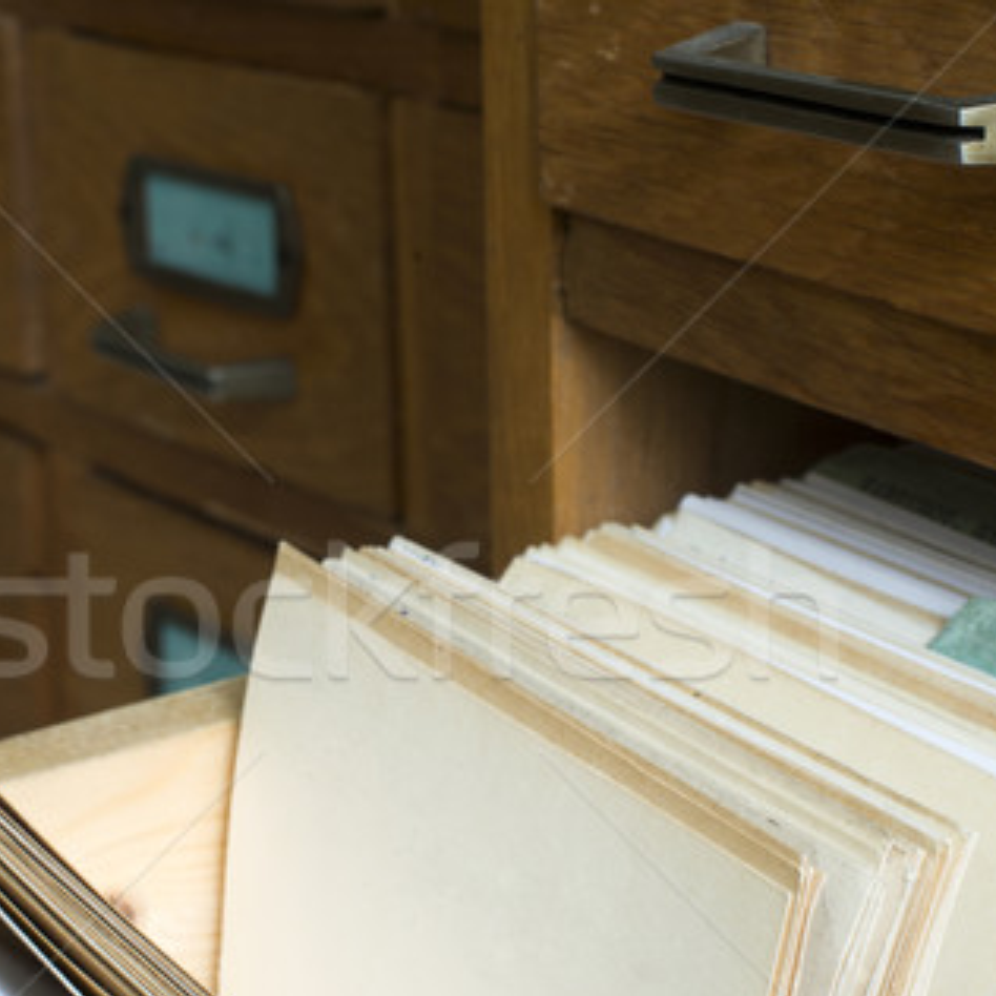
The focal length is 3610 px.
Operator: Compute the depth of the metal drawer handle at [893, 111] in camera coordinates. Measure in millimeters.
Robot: roughly 826 millimetres
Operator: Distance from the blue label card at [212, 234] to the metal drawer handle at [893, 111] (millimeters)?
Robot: roughly 467 millimetres
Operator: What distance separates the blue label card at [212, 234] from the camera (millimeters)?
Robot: roughly 1257 millimetres
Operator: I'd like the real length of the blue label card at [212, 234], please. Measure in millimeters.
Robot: roughly 65 millimetres
